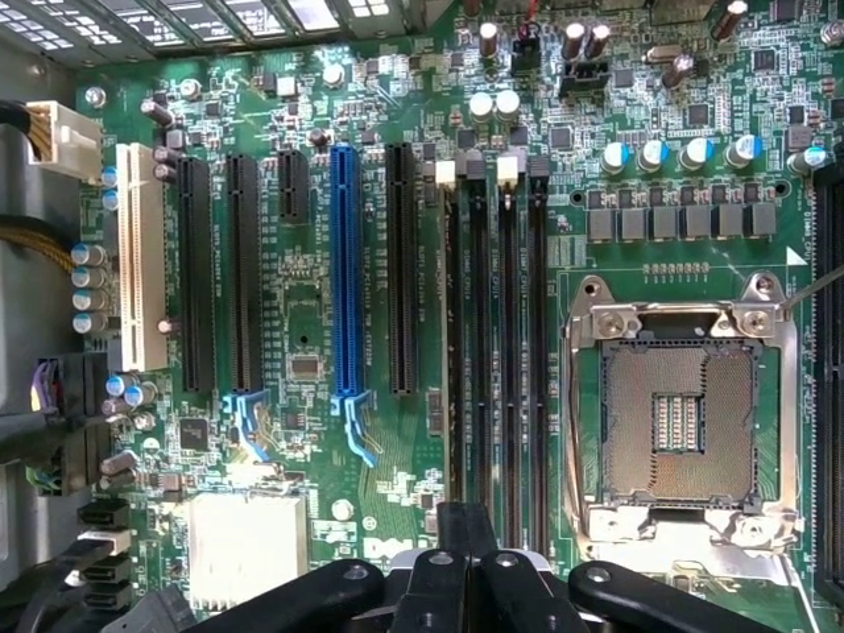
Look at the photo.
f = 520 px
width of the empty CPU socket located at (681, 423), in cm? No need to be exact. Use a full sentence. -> Edge to edge, the empty CPU socket located at (681, 423) spans 5 cm.
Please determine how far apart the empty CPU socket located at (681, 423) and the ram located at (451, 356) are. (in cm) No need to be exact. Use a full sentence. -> The empty CPU socket located at (681, 423) and the ram located at (451, 356) sit about 8 cm from each other.
